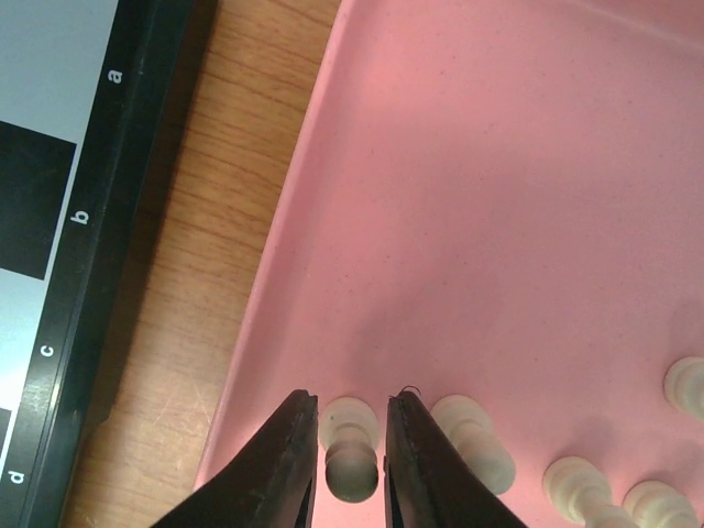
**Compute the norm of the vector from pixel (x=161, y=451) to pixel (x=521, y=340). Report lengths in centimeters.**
I'd say 10.3 cm.

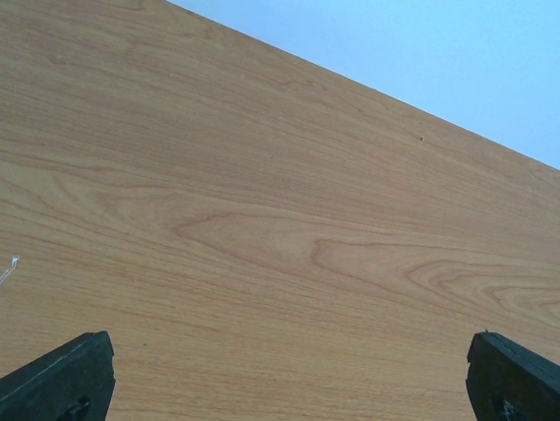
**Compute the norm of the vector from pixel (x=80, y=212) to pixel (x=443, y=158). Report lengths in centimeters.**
I'd say 35.2 cm.

